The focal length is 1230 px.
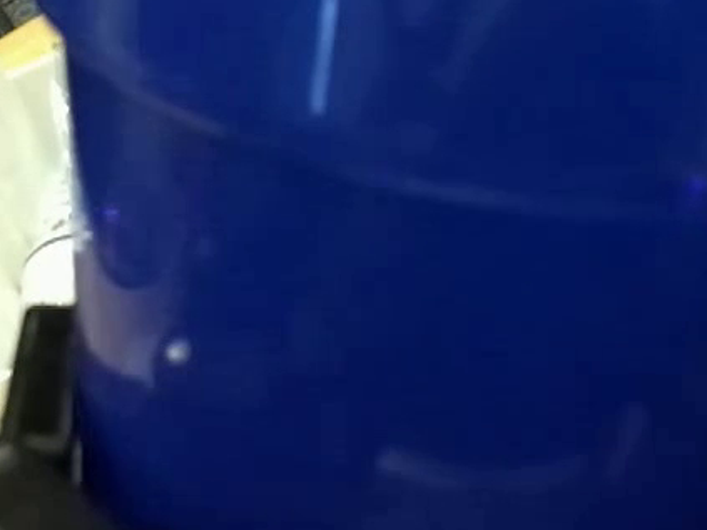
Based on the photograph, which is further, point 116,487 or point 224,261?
point 116,487

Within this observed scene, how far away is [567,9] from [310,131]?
20 millimetres

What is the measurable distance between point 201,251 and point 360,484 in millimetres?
26

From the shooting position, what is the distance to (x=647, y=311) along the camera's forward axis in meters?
0.103

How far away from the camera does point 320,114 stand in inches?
3.56

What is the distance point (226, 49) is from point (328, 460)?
0.041 metres

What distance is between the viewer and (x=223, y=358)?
10.9 centimetres

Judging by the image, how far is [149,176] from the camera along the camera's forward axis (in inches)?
4.05

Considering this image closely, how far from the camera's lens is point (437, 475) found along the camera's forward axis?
0.368 feet

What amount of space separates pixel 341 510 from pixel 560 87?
0.157ft

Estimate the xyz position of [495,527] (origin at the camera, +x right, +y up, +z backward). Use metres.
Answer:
(0.013, -0.024, -0.117)

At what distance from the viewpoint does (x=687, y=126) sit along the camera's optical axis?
0.294 feet

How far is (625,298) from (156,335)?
41mm

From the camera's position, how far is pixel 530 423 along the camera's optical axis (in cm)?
10.9

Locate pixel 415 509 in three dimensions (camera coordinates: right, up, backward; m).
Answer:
(0.005, -0.022, -0.115)

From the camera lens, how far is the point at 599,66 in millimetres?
86

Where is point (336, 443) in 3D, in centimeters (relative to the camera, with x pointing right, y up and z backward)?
(-0.2, -1.6, -11.1)

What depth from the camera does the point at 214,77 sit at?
0.302 ft

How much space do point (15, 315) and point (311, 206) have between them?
0.241 m
